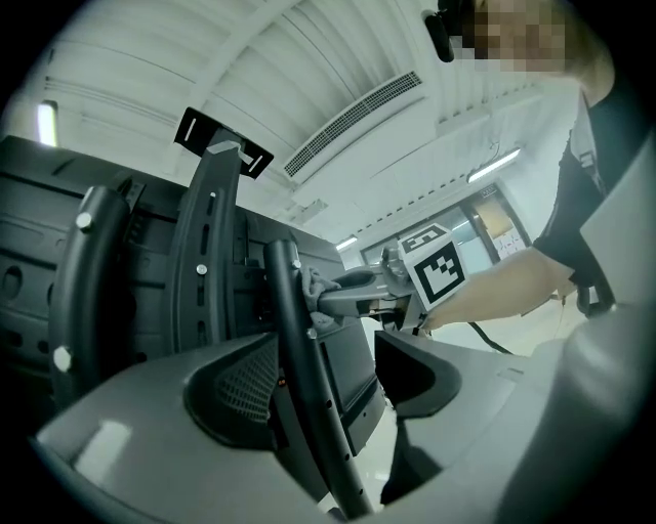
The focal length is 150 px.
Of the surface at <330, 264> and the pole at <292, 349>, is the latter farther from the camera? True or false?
false
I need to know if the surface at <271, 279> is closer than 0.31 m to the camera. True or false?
true
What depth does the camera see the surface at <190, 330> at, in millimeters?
112
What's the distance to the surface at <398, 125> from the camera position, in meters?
1.019
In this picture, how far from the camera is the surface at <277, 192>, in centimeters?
183.1
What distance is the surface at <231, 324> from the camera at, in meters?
0.149
